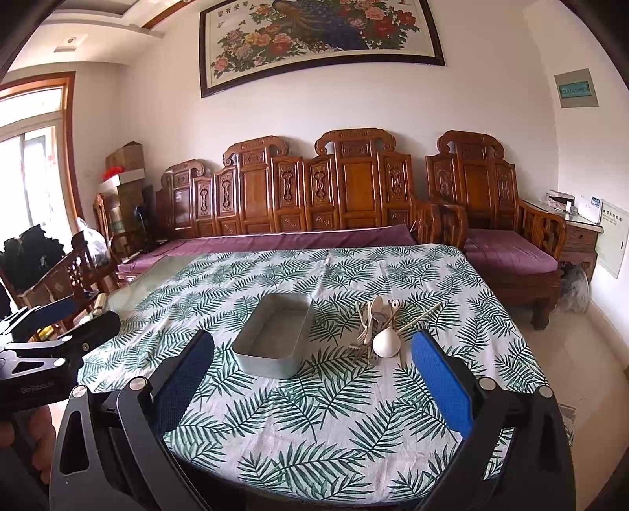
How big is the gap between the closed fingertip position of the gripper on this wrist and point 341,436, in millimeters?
263

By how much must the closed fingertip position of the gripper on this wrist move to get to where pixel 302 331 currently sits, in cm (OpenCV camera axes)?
(-2.2, 8.9, 31.9)

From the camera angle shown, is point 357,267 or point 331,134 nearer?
point 357,267

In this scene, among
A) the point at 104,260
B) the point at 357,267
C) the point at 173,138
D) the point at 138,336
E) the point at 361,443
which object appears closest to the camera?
the point at 361,443

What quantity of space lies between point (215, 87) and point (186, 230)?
1203 mm

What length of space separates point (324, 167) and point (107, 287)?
2.14m

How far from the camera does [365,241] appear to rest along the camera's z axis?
1261 mm

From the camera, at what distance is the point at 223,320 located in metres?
0.58

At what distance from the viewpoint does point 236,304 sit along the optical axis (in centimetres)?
64.2

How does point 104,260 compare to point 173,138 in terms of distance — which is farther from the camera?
point 173,138

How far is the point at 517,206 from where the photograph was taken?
115.9 centimetres

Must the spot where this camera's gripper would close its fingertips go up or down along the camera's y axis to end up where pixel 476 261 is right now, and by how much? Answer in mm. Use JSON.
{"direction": "up", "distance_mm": 53}

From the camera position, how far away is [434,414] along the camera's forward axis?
0.29 metres

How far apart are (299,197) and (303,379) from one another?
132.8 cm

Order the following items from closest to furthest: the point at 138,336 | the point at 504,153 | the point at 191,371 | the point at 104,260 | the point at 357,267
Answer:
the point at 191,371
the point at 138,336
the point at 357,267
the point at 504,153
the point at 104,260

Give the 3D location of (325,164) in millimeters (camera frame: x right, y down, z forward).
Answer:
(81, -649, 1473)

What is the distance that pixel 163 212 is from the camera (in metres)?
1.84

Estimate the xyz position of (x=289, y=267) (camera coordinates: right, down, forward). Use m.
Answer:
(-0.080, 0.007, 0.818)

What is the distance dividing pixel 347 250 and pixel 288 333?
471mm

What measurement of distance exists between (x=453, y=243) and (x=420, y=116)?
905 millimetres

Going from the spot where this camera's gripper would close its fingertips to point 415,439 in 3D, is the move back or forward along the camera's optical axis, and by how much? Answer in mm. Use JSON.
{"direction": "forward", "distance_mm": 126}

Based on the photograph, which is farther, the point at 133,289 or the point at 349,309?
the point at 133,289

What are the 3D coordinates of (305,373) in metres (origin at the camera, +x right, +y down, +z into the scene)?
(-0.013, 0.194, 0.407)

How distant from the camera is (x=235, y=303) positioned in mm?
647

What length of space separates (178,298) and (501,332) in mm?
902

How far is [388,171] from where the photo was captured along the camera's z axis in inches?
54.61

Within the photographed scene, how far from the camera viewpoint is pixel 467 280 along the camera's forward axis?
1.993 ft
